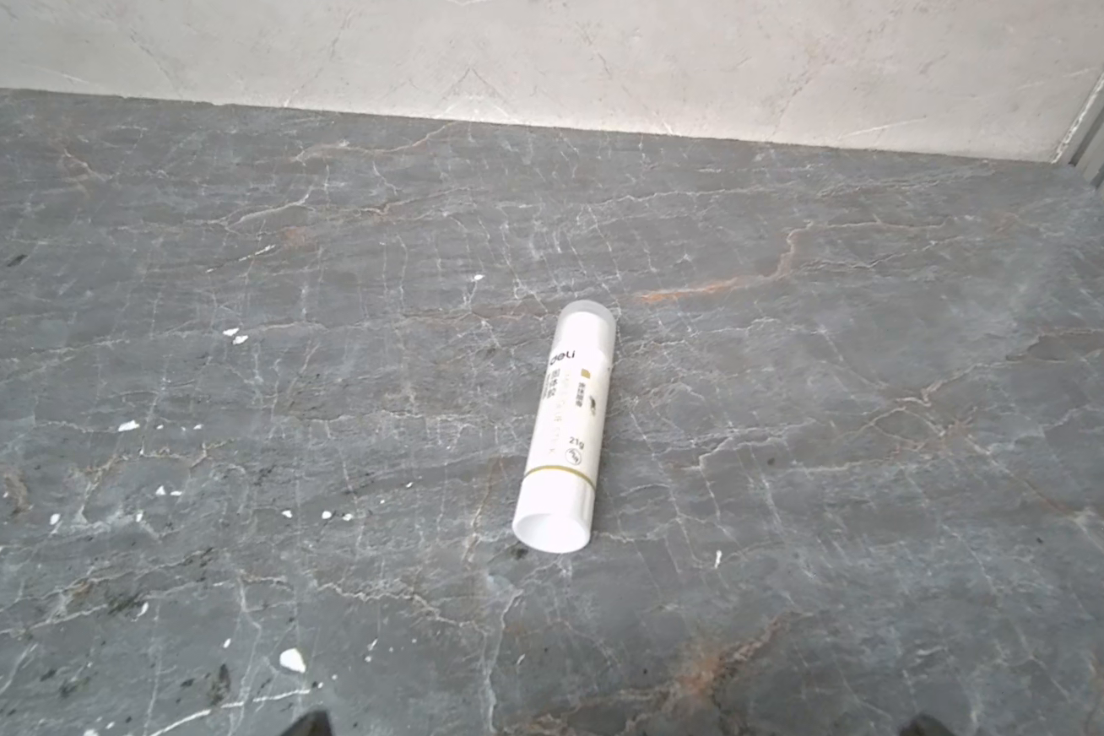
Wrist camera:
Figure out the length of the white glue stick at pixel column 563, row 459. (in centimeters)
9.9
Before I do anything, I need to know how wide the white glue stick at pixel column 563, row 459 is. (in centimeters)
2.4
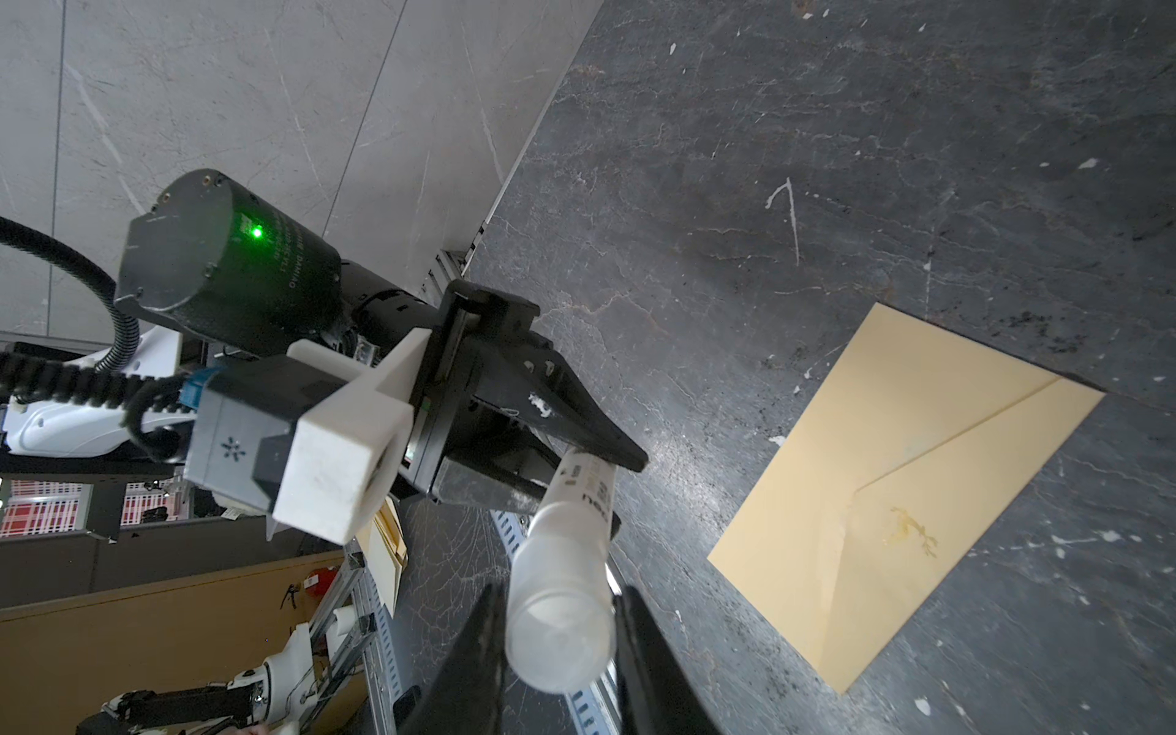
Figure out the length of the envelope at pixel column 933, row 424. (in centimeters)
21.8
